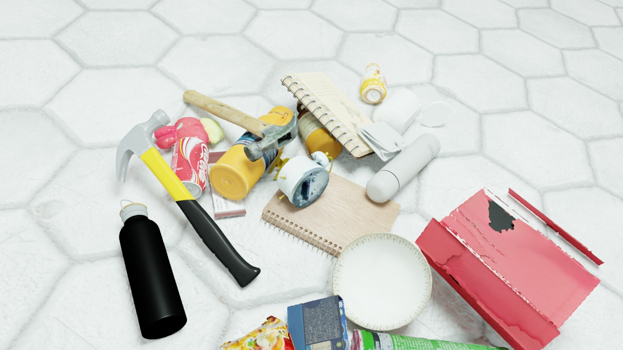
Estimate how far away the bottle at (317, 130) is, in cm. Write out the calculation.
Edges: (297, 106), (341, 152)
True size across the line of sight ≈ 13.2 cm
Size in pixels = √((341 − 297)² + (152 − 106)²) = 64 px
Focal length ≈ 450 px
Distance = focal length × true size ÷ size in pixels = 450 × 13.2 ÷ 64 = 92.8 cm
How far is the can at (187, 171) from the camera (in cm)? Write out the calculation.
Edges: (196, 137), (195, 199)
True size across the line of sight ≈ 10.9 cm
Size in pixels = √((196 − 195)² + (199 − 137)²) = 62 px
Distance = focal length × true size ÷ size in pixels = 450 × 10.9 ÷ 62 = 79.1 cm
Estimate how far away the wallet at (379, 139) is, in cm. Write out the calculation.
Edges: (366, 124), (395, 155)
True size across the line of sight ≈ 8.3 cm
Size in pixels = √((395 − 366)² + (155 − 124)²) = 42 px
Distance = focal length × true size ÷ size in pixels = 450 × 8.3 ÷ 42 = 88.9 cm
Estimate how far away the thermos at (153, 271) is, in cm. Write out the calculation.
Edges: (132, 202), (165, 337)
True size across the line of sight ≈ 20.8 cm
Size in pixels = √((165 − 132)² + (337 − 202)²) = 139 px
Distance = focal length × true size ÷ size in pixels = 450 × 20.8 ÷ 139 = 67.3 cm
